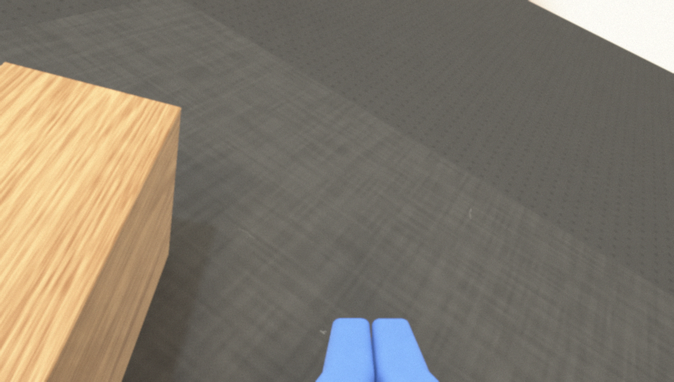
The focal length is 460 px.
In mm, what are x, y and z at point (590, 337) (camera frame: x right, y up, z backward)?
(153, -88, -277)

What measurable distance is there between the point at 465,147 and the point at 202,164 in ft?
5.55

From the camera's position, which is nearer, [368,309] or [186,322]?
[186,322]

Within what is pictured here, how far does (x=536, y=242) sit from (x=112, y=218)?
0.29 metres

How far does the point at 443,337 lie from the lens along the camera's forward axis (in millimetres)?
245

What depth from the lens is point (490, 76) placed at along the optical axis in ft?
8.05

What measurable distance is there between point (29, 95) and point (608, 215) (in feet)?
6.70

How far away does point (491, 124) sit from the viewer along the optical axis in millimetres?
2066

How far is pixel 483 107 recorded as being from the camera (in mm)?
2169

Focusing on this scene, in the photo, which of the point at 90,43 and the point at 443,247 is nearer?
the point at 443,247

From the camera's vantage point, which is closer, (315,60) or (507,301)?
(507,301)

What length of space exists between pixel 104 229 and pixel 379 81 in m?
1.99

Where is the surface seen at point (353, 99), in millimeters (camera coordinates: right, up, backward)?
(66, 373, -1861)

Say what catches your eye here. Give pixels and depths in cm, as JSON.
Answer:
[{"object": "block", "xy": [79, 224], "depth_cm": 12.3}]

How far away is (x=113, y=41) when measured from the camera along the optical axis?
34.6 cm

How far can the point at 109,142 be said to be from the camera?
5.78 inches

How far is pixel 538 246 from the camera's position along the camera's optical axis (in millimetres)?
325

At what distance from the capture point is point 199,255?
0.24m
